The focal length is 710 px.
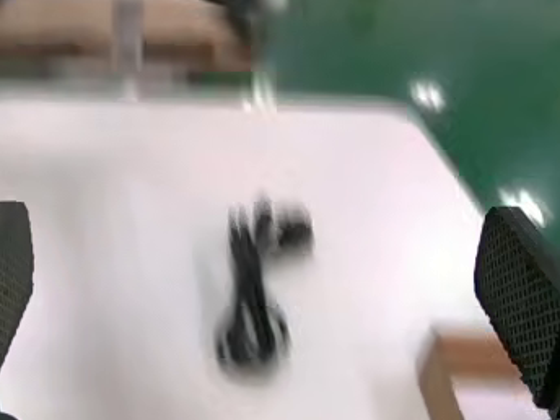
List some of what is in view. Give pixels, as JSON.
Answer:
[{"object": "power cord", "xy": [248, 292]}]

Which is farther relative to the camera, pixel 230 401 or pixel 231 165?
pixel 231 165

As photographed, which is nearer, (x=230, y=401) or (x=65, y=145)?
(x=230, y=401)

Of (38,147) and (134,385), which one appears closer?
(134,385)

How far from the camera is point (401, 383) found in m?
0.56

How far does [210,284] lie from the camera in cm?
61.3

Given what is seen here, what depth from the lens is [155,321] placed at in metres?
0.57

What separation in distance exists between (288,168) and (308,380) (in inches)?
10.50

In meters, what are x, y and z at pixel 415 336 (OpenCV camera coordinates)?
(0.109, 0.103, 0.598)

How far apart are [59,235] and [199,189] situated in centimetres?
14.8

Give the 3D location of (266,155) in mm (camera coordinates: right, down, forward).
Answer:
(-17, -59, 767)

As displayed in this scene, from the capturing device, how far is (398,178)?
2.516ft

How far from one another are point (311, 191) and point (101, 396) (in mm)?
309

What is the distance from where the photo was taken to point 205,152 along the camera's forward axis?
2.489 ft

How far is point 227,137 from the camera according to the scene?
0.78 metres

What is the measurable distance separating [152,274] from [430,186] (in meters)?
0.32

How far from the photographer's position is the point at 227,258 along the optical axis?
0.64 meters

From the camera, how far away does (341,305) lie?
614 millimetres
